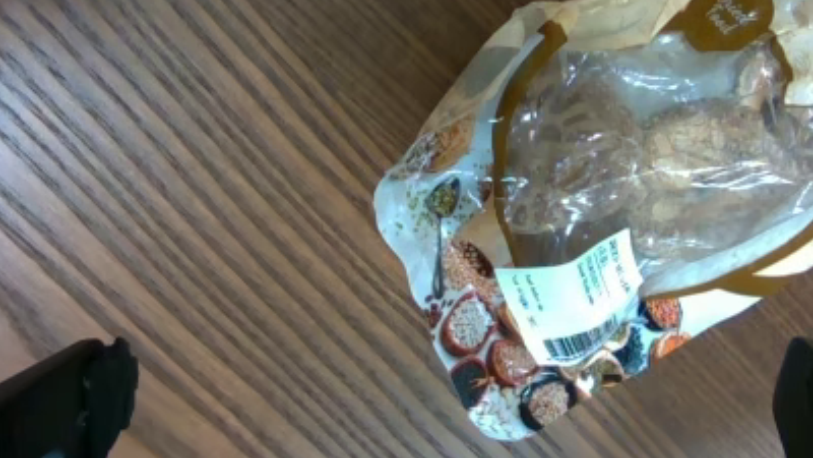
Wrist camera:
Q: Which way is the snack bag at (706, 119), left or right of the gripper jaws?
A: right
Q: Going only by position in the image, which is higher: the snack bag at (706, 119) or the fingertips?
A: the snack bag at (706, 119)
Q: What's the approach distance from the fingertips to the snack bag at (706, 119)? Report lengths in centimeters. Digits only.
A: 8.3
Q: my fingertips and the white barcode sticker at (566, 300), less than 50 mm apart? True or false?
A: false
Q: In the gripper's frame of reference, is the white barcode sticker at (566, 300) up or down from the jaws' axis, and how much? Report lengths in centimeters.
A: down by 4.7
